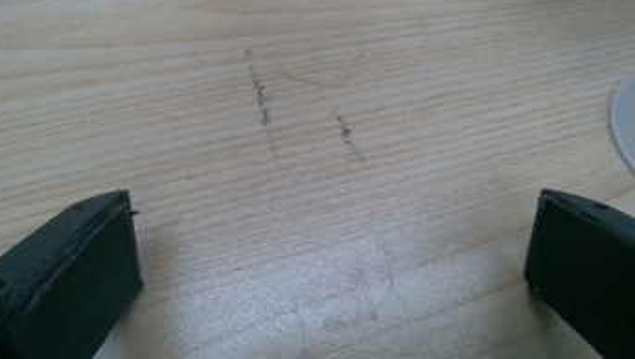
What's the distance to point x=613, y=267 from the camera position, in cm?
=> 6.8 centimeters.
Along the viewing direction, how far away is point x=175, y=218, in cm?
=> 10.1 centimeters.
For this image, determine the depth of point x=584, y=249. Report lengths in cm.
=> 7.4 centimeters.
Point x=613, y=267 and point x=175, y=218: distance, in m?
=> 0.091 meters.
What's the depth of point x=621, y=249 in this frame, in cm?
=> 6.7 centimeters.
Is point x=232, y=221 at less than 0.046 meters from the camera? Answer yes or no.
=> No.
